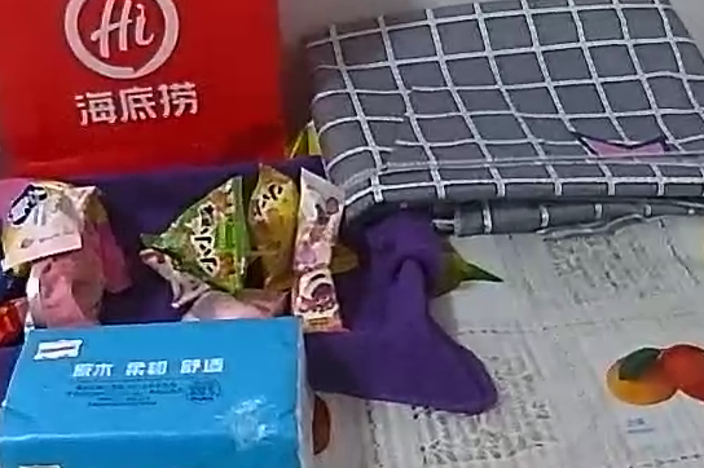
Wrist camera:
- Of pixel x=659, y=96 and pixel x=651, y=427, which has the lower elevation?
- Pixel x=651, y=427
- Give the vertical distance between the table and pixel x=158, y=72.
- About 11.3 cm
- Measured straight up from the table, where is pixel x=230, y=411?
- About 5.6 cm
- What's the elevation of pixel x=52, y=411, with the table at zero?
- About 5.7 cm
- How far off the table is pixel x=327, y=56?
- About 8.1 cm
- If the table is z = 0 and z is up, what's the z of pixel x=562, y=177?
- About 4.5 cm
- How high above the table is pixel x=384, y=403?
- About 0.0 cm
